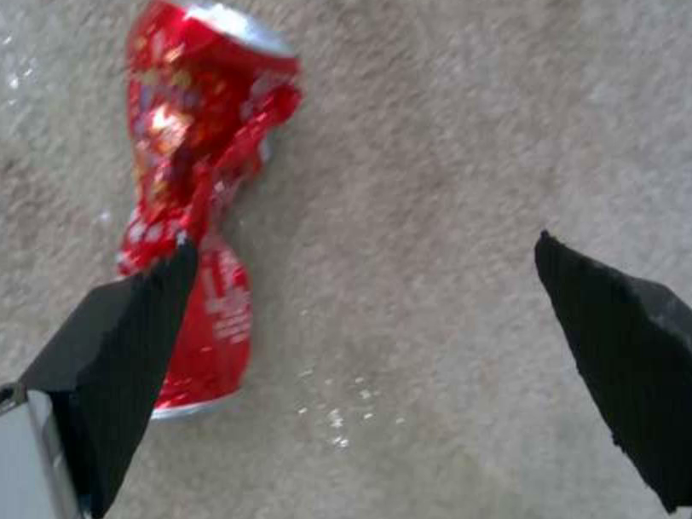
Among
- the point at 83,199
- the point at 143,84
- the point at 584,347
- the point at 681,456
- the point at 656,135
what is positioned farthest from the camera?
the point at 656,135

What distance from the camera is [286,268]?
208 millimetres

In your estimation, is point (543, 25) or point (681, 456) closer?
point (681, 456)

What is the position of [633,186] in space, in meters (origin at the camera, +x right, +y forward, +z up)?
(0.184, 0.268, 0.035)

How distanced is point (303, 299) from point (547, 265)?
12.3 cm

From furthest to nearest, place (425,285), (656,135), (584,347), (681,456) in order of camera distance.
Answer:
(656,135) > (425,285) > (584,347) > (681,456)

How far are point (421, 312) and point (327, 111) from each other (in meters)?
0.097

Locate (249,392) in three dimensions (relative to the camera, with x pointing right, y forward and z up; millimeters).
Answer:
(-49, 210, -51)

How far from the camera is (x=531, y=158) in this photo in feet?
0.797

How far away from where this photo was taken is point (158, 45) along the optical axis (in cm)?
14.4

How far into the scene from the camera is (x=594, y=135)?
0.254 m

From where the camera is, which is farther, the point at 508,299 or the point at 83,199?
the point at 508,299

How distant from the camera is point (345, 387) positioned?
225 mm

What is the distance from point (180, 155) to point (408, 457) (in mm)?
175

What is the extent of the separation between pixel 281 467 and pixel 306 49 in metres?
0.161

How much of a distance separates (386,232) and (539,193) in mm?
98

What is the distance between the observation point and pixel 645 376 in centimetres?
8.7

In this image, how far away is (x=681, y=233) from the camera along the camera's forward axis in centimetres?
28.4

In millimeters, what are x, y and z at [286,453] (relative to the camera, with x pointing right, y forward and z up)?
(-31, 219, -77)

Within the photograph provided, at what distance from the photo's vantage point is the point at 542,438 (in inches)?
10.56

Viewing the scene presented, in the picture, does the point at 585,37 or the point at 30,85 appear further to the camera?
the point at 585,37

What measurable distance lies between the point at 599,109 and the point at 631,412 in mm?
208

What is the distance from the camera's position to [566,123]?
247mm
